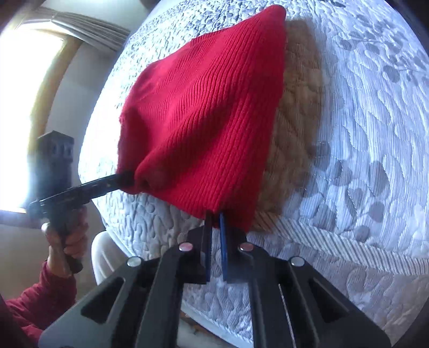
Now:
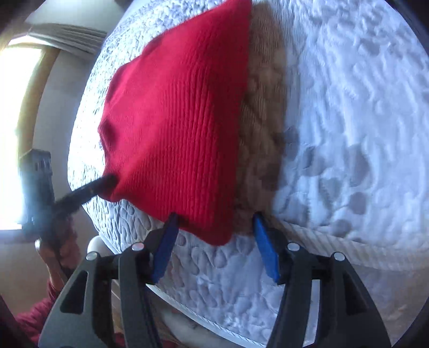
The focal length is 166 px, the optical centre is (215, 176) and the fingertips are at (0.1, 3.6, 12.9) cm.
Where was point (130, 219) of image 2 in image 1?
[149, 216]
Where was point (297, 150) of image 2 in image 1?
[328, 162]
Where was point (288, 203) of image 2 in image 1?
[318, 209]
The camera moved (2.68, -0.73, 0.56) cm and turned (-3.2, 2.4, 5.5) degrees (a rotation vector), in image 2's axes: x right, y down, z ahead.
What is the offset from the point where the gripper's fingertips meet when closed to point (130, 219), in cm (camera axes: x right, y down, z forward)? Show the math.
Match in image 1: (149, 216)
Lens distortion: too large to triangulate
Depth ≈ 22.2 cm
Right of the camera ≈ -12.9 cm
Down from the camera ≈ 6.5 cm
Offset = (right, down, depth) − fingertips = (-12.9, 6.5, 22.2) − (0.1, 3.6, 12.9) = (-13.0, 2.9, 9.3) cm
Would closing now pinch that exact spot? no
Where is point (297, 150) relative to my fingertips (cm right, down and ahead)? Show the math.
Match in image 1: (328, 162)
Lens distortion: too large to triangulate
Depth ≈ 11.0 cm
Right of the camera ≈ 6.0 cm
Down from the camera ≈ -1.9 cm
Offset = (right, down, depth) − fingertips = (6.0, -1.9, 11.0) − (0.1, 3.6, 12.9) = (5.9, -5.5, -1.9) cm
Would closing now pinch that exact spot? no
